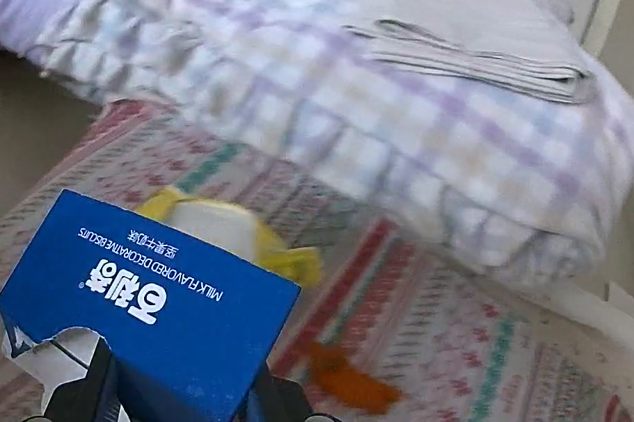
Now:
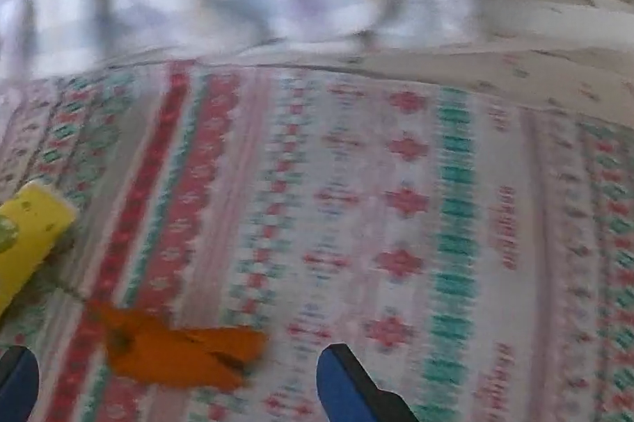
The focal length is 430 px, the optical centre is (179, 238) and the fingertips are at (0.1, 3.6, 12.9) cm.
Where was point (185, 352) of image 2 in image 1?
[362, 386]
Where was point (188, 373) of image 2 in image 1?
[357, 398]
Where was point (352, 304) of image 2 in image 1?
[436, 397]
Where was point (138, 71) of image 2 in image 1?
[361, 211]
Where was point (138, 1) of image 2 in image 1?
[404, 182]
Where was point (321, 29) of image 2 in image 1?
[474, 255]
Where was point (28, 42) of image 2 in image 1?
[325, 153]
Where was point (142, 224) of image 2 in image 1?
[341, 305]
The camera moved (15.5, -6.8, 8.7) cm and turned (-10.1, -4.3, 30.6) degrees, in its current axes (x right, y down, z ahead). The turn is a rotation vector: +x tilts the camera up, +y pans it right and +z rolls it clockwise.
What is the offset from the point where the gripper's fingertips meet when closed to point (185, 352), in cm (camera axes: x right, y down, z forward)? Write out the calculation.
Same point in image 1: (362, 386)
Lens distortion: too large to triangulate
Depth ≈ 15.2 cm
Right of the camera = (x − centre x) × depth / focal length = (185 − 179) × 15.2 / 430 = 0.2 cm
Down from the camera = (y − centre y) × depth / focal length = (352 − 238) × 15.2 / 430 = 4.0 cm
From the fingertips = (right, down, depth) − fingertips = (0.2, 4.0, 15.2) − (0.1, 3.6, 12.9) = (0.1, 0.4, 2.3) cm
Between the fingers? no
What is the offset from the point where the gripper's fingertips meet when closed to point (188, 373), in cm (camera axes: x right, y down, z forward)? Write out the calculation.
Same point in image 1: (357, 398)
Lens distortion: too large to triangulate
Depth ≈ 15.2 cm
Right of the camera ≈ 0.3 cm
Down from the camera ≈ 5.0 cm
From the fingertips = (right, down, depth) − fingertips = (0.3, 5.0, 15.2) − (0.1, 3.6, 12.9) = (0.2, 1.4, 2.3) cm
Between the fingers? no
